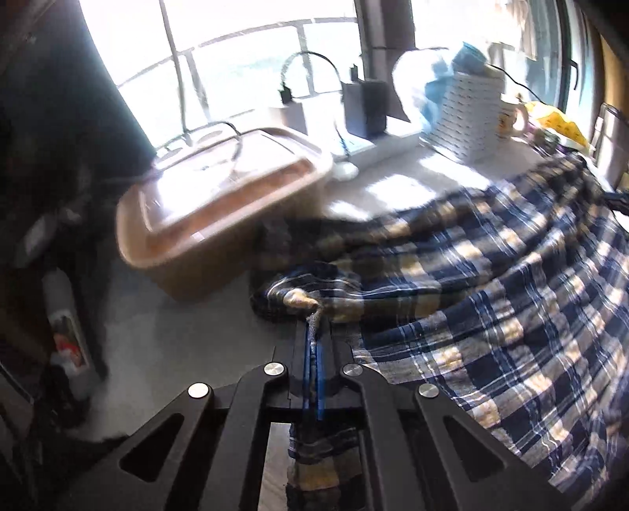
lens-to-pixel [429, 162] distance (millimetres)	240
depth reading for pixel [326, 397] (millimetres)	69
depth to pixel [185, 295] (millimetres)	157
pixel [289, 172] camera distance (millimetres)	159
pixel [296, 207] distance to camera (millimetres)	162
